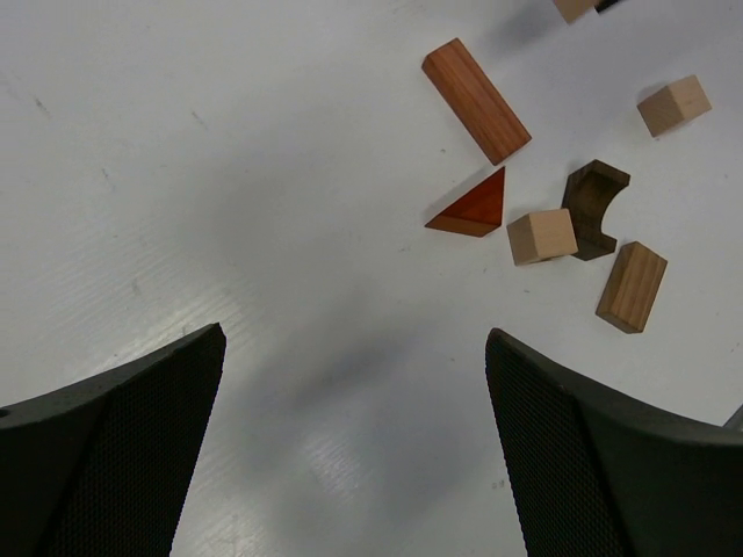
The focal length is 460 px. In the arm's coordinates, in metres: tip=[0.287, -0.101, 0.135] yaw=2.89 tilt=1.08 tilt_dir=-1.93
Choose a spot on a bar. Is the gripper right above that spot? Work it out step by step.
Bar: pixel (476, 100)
Where the gripper would land: (319, 350)
Error right in the picture ≈ 0.101 m
Error up in the picture ≈ 0.170 m
Picture right, in the arm's axes = (cos(yaw), sin(yaw)) = (cos(2.89), sin(2.89)) = (-0.969, 0.249)
Picture up, in the arm's axes = (-sin(yaw), cos(yaw)) = (-0.249, -0.969)
Move = error right · picture right + error up · picture up = 0.101 · (-0.969, 0.249) + 0.170 · (-0.249, -0.969) = (-0.140, -0.140) m
Target = tip + move = (0.287, -0.101) + (-0.140, -0.140) = (0.147, -0.241) m
Distance to move = √((-0.140)² + (-0.140)²) = 0.198 m
Lined up (within 0.02 m)? 0.198 ≥ 0.02, so no
